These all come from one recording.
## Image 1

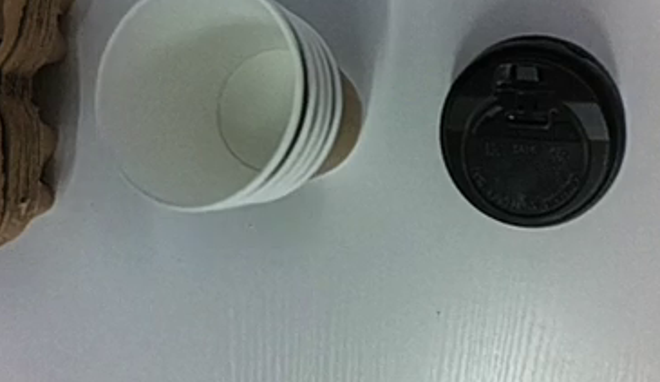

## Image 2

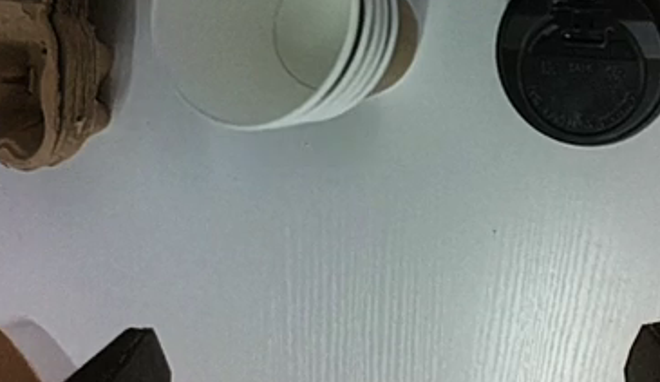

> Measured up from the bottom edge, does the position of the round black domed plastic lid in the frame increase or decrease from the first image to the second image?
Increase.
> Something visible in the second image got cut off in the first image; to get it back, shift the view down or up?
Down.
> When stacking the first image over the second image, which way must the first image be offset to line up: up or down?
Up.
